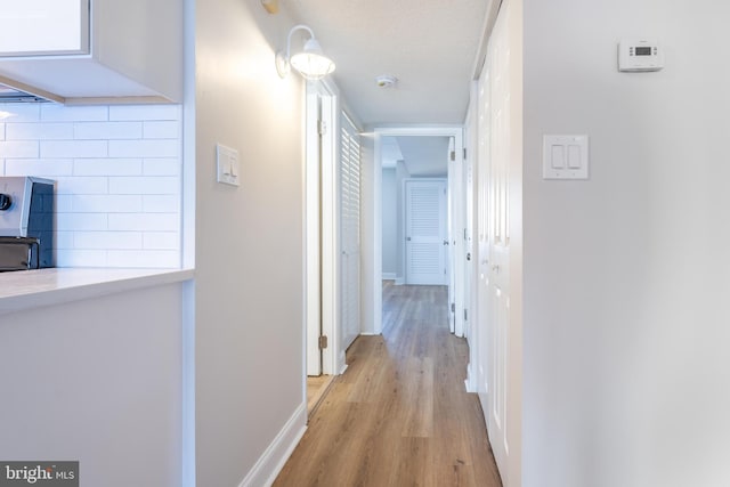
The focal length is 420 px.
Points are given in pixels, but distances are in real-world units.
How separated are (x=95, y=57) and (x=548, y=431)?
4.79 feet

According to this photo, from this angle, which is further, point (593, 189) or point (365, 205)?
point (365, 205)

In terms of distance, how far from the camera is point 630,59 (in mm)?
1140

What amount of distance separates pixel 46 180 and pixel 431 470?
1812 mm

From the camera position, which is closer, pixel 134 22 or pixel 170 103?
pixel 134 22

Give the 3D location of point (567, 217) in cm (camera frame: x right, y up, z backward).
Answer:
(56, 7, -116)

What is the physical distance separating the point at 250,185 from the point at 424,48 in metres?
1.49

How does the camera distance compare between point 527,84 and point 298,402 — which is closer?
point 527,84

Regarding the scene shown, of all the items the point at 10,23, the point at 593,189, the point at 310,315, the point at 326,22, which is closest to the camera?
the point at 10,23

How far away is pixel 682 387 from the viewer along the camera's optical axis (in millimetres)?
1146

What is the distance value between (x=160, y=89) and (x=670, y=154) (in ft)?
4.54

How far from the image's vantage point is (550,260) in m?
1.17

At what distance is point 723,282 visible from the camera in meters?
1.14

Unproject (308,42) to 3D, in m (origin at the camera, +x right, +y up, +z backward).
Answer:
(-0.25, 0.89, -1.87)

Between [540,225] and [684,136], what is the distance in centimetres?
45

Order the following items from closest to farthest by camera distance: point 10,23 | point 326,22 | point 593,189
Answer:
point 10,23 → point 593,189 → point 326,22

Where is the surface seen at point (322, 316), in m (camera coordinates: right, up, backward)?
(-0.31, -0.54, -3.10)

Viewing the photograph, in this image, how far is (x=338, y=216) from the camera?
3.19 metres

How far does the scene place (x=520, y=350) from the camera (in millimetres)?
1208

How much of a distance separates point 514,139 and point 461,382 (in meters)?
2.15

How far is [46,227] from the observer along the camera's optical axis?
1.23 metres

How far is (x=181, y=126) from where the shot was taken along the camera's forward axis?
3.99 feet

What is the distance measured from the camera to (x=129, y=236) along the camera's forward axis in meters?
1.22
